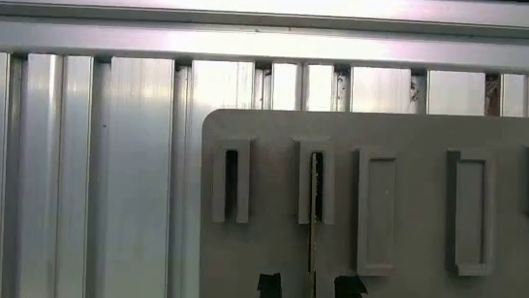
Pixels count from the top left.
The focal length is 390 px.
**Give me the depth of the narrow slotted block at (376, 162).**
17.7 centimeters

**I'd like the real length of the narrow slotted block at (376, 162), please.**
5.7 centimeters

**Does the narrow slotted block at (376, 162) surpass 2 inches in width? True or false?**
false

